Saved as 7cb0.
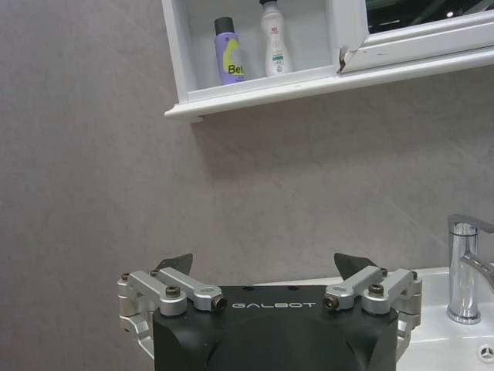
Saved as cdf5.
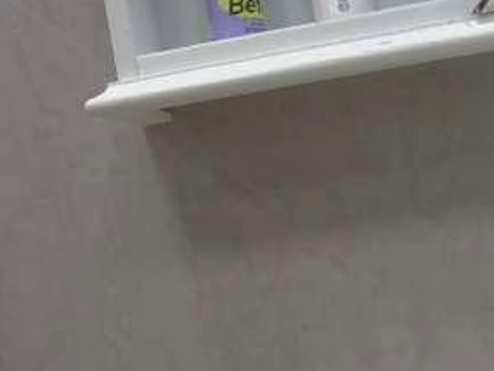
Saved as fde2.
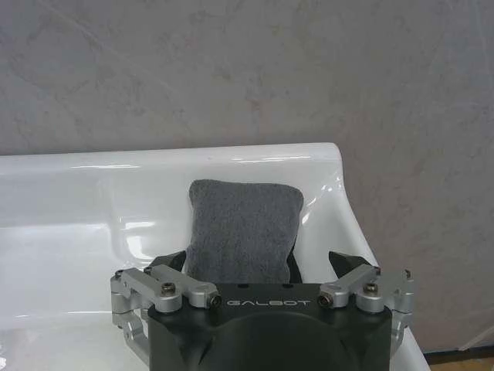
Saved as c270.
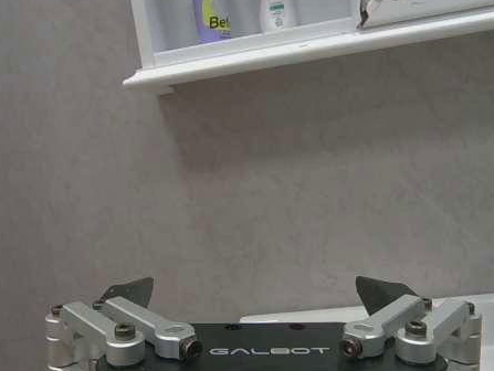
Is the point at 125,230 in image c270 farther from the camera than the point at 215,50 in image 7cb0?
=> Yes.
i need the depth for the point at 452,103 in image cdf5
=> About 23.6 inches.
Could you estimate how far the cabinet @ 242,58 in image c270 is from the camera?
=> About 20.7 inches.
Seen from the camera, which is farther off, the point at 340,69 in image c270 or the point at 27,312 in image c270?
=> The point at 27,312 in image c270.
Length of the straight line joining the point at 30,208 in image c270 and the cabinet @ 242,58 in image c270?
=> About 17.5 inches.
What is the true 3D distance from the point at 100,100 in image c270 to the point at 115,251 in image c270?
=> About 9.6 inches.
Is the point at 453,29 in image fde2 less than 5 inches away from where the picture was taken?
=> No.
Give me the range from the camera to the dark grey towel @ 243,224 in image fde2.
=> About 9.2 inches.
